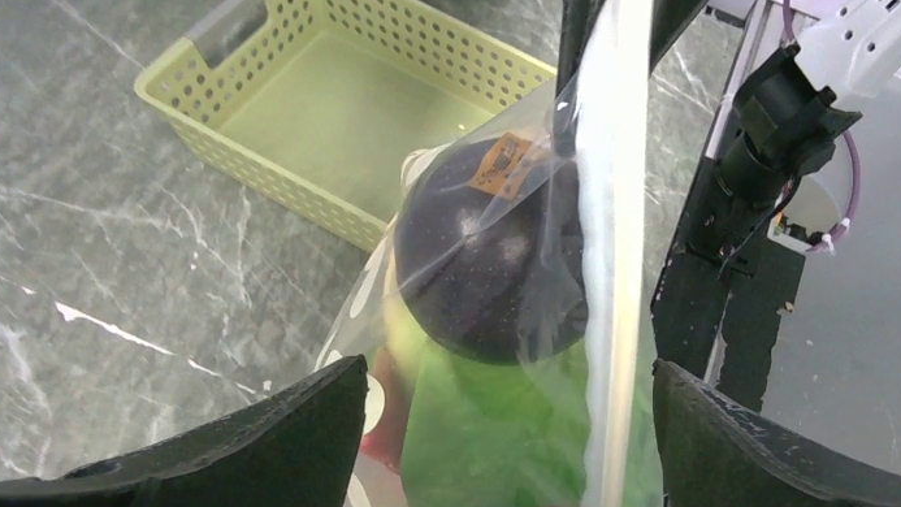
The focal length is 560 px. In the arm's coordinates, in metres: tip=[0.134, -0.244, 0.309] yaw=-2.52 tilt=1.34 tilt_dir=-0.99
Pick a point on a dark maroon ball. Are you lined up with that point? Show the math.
Dark maroon ball: pixel (489, 248)
Spot straight below the gripper: (508, 369)
Offset right in the image: about -0.009 m
Offset up in the image: about 0.017 m
Image right, in the arm's axes = (cos(yaw), sin(yaw)) = (cos(-2.52), sin(-2.52)) = (-0.813, -0.582)
Image up, in the arm's axes = (-sin(yaw), cos(yaw)) = (0.582, -0.813)
Move = offset right * image right + offset up * image up = -0.009 * (-0.813, -0.582) + 0.017 * (0.582, -0.813) = (0.017, -0.009) m
Goal = tip + move = (0.134, -0.244) + (0.017, -0.009) = (0.151, -0.253) m
Distance to move = sqrt(0.017^2 + (-0.009)^2) = 0.019 m
Lined up (within 0.02 m)? 0.019 < 0.02, so yes
